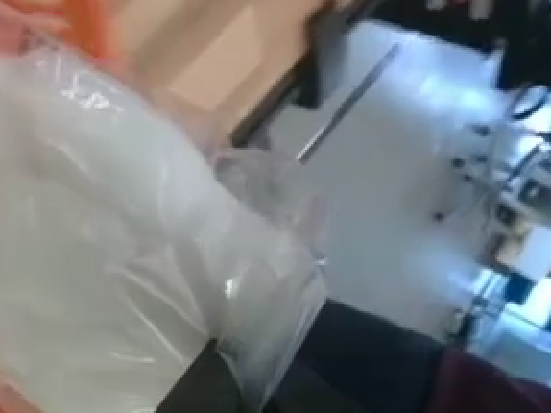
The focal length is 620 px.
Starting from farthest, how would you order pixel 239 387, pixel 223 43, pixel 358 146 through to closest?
pixel 358 146 > pixel 223 43 > pixel 239 387

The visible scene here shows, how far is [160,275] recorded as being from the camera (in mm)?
102

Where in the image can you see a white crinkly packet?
[83, 269]

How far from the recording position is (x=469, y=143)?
12.866 feet

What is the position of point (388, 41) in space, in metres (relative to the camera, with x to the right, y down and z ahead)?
(0.413, -0.613, 2.459)

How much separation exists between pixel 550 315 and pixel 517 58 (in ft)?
13.750

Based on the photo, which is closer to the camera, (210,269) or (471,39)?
(210,269)

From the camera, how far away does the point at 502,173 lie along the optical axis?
413.1 centimetres

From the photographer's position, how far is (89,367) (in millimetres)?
105

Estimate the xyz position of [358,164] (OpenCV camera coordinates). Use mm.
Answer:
(336, -172, 2702)

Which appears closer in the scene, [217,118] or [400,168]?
[217,118]

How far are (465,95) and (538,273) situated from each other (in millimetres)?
1341

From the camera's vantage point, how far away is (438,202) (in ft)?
12.981

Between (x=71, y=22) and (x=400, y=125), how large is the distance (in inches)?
112.21

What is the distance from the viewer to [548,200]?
389.5 centimetres

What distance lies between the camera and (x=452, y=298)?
4.808 metres

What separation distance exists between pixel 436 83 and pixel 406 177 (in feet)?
1.569

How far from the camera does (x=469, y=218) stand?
4.298 m
